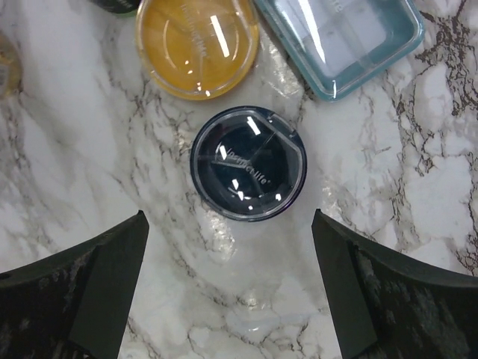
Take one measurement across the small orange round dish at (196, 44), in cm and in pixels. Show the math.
Actual size ≈ 7.1 cm
Edges: (138, 50), (256, 50)
Size in the image = 256 - 138 = 118 px
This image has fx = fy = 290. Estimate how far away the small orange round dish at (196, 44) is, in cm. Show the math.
Depth = focal length · actual size / size in the image = 290 · 7.1 / 118 = 17.4 cm
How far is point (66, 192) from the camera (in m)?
0.226
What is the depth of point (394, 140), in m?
0.190
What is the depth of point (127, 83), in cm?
20.1
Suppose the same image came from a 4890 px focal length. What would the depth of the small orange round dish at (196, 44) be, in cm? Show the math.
Depth = focal length · actual size / size in the image = 4890 · 7.1 / 118 = 294.2 cm
